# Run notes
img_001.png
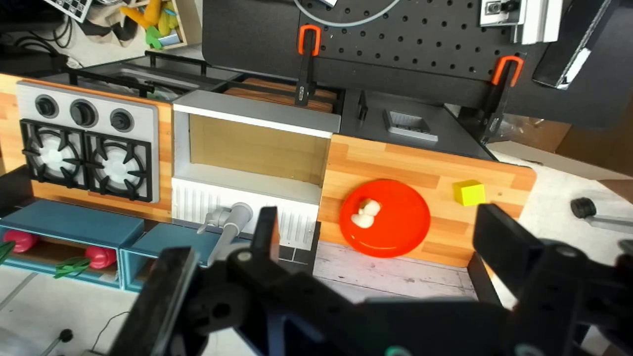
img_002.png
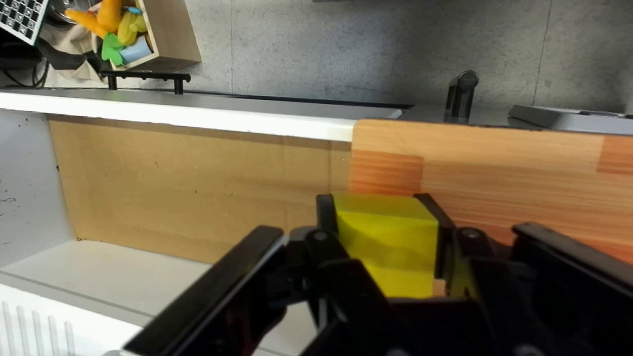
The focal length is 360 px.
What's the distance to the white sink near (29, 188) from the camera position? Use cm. I'd estimate 35.6 cm.
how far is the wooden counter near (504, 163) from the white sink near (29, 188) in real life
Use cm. About 41.4 cm, straight-line.
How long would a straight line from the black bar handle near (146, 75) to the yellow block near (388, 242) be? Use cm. Approximately 71.7 cm.
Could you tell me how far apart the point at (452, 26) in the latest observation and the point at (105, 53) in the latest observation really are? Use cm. approx 66.3 cm
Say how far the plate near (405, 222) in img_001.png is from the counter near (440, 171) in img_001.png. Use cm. Around 13.1 cm, point to point.
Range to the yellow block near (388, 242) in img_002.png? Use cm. 14.4 cm from the camera.
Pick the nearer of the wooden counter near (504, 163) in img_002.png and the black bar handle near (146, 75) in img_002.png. It looks like the wooden counter is nearer.
